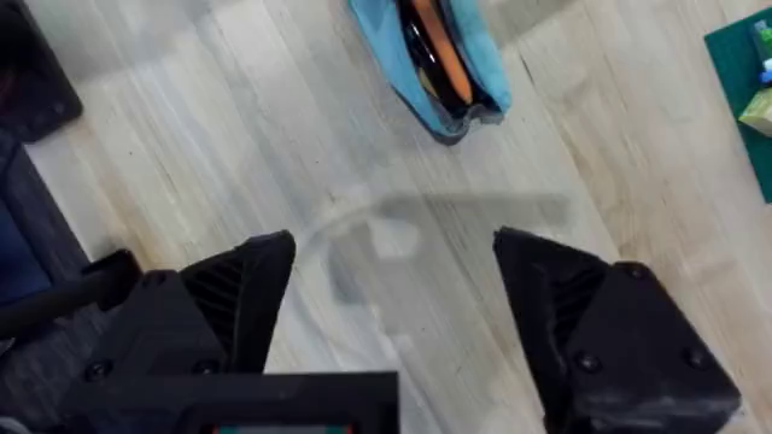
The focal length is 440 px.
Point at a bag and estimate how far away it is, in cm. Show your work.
Pixel: (477, 54)
Edges: (387, 78), (487, 31)
Apparent size = √((487 - 387)² + (78 - 31)²) = 110 px
Actual size ≈ 7.9 cm
Distance from the camera = focal length × actual size / apparent size = 440 × 7.9 / 110 = 31.6 cm
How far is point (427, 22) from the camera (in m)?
0.319
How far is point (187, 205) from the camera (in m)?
0.417
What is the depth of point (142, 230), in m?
0.421
